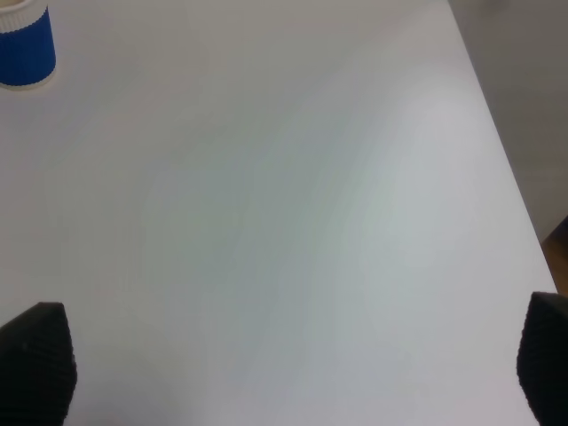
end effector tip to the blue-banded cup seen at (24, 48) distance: 352 mm
